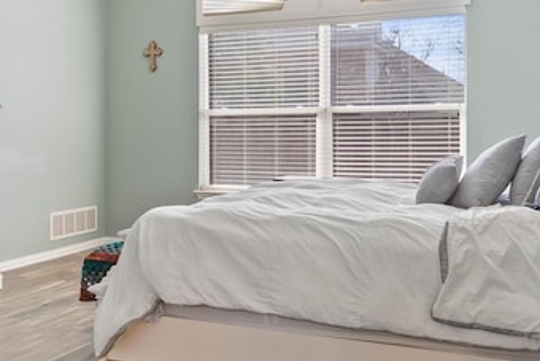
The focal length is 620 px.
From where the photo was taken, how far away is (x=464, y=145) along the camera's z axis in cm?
461

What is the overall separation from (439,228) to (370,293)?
0.32m

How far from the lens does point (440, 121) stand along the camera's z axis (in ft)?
15.5

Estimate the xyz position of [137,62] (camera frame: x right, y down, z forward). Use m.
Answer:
(-1.22, -1.08, 5.68)

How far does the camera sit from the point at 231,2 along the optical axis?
209 inches

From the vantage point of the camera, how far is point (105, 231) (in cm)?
588

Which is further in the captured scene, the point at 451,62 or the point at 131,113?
the point at 131,113

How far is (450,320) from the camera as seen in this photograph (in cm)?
197

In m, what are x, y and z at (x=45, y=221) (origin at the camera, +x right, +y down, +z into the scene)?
(-1.86, 0.34, 5.18)

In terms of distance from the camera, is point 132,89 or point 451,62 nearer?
point 451,62

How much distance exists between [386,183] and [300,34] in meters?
2.03

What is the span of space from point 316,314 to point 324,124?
3.10 metres

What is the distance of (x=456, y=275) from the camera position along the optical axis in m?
1.97

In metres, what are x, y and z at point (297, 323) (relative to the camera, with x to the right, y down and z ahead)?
(0.10, 0.50, 2.23)

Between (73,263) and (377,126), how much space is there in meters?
2.66

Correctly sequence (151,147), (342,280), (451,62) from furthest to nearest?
(151,147), (451,62), (342,280)

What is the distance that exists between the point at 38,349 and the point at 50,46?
2926 millimetres

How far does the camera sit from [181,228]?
2354mm

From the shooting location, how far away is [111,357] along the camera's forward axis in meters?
2.45

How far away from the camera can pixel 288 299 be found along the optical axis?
2184 millimetres

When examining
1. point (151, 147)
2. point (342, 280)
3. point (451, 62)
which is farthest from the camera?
point (151, 147)

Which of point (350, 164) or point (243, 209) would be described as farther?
point (350, 164)

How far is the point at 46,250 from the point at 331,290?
3700 millimetres
